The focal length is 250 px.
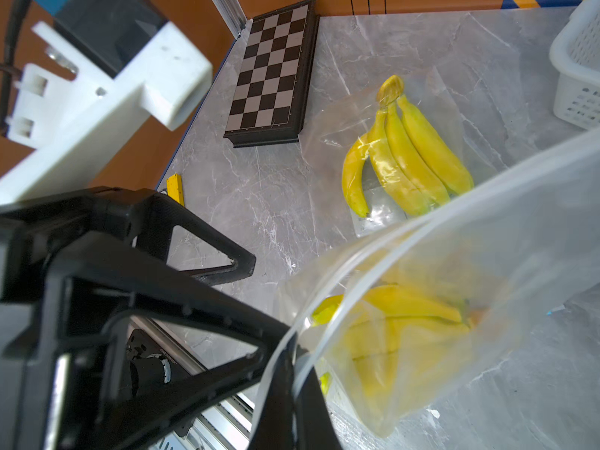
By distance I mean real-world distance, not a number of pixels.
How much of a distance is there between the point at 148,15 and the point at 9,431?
0.132 metres

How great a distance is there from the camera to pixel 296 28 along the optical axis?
538 millimetres

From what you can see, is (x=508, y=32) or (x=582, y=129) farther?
(x=508, y=32)

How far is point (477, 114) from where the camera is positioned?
0.394 meters

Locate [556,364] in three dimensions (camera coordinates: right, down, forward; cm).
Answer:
(28.0, 14.2, 28.4)

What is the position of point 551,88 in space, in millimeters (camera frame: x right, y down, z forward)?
(362, -183, 366)

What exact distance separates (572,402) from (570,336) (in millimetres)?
61

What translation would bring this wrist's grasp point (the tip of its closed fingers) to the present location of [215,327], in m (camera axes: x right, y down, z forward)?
(-0.029, -0.015, -0.006)

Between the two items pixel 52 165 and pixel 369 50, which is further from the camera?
pixel 369 50

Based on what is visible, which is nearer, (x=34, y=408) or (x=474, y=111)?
(x=34, y=408)

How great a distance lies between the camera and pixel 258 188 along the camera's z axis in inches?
19.62

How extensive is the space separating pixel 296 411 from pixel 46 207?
0.106 metres

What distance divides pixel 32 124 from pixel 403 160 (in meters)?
0.393

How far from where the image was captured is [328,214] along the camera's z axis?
0.432m

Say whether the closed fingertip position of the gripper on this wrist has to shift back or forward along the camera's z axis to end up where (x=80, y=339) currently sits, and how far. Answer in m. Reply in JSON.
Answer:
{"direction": "back", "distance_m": 0.030}

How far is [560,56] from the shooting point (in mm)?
271

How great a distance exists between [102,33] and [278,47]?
535mm

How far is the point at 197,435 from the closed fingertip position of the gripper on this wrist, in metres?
0.428

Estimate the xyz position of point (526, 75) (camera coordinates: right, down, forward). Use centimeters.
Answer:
(34.2, -21.1, 38.3)

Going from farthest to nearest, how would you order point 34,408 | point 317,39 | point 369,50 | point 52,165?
point 317,39 → point 369,50 → point 52,165 → point 34,408

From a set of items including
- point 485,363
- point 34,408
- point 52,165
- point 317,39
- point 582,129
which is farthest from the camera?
point 317,39

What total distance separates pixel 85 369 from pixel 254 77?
579 millimetres

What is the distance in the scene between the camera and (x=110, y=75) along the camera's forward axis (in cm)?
9.9

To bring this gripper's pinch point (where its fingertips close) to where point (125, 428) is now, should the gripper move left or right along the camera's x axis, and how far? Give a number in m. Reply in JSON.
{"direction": "left", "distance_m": 0.053}

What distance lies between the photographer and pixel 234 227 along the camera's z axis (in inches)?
19.33

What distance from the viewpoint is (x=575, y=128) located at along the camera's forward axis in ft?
1.117

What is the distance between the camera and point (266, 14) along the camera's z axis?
0.592 m
